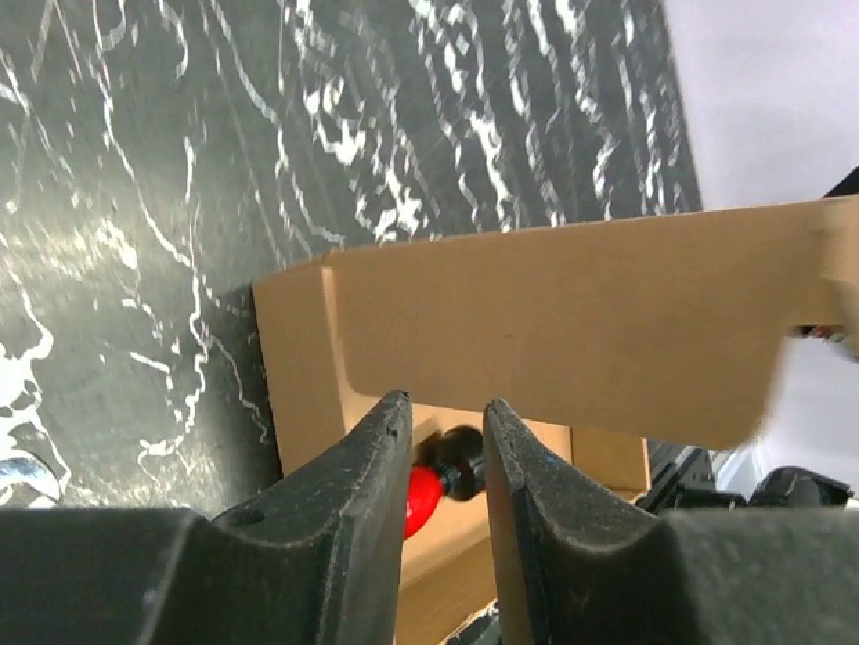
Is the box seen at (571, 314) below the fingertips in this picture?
no
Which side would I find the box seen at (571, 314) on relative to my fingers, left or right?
right
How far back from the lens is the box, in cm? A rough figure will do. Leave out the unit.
18
